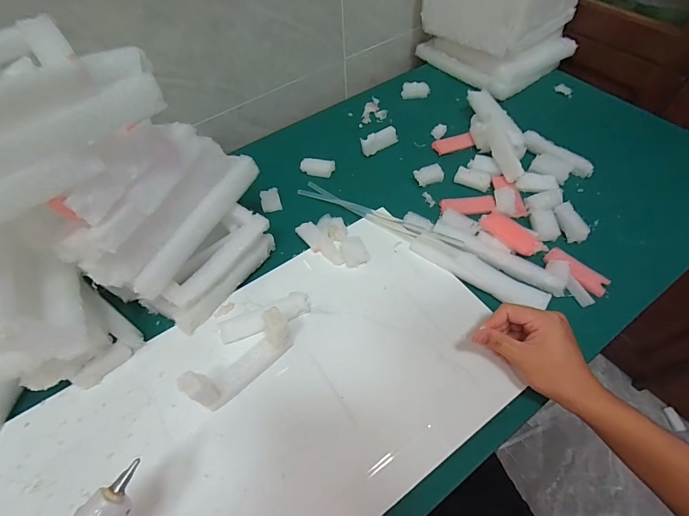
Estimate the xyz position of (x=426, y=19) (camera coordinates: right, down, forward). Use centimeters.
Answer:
(15.8, -46.4, 69.5)

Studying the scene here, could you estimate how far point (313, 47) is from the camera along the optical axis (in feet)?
2.169

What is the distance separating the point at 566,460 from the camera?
3.129 feet

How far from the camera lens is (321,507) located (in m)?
0.339

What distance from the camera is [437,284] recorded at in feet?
1.507

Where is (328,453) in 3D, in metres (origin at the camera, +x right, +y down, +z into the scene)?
(-0.017, 0.199, 0.363)

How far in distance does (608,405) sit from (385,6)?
724 millimetres

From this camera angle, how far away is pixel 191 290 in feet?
1.381

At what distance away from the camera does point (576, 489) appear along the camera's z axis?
0.919 metres

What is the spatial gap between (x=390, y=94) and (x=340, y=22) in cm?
15.5

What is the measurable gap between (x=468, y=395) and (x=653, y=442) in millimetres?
158

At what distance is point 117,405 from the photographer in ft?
1.303

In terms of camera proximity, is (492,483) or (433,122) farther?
(433,122)

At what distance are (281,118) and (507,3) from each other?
1.422ft

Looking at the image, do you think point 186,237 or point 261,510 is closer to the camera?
point 261,510

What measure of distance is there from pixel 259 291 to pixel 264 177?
0.207 metres

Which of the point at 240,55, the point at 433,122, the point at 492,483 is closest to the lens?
the point at 492,483

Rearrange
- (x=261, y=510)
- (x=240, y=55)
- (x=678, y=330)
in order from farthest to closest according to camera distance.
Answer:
(x=678, y=330)
(x=240, y=55)
(x=261, y=510)

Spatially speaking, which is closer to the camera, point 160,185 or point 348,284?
point 160,185

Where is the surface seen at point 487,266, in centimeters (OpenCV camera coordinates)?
(18.7, 1.1, 46.6)

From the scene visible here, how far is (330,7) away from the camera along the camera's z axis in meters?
0.626

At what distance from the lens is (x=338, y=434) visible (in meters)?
0.372

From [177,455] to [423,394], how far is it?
0.263 metres
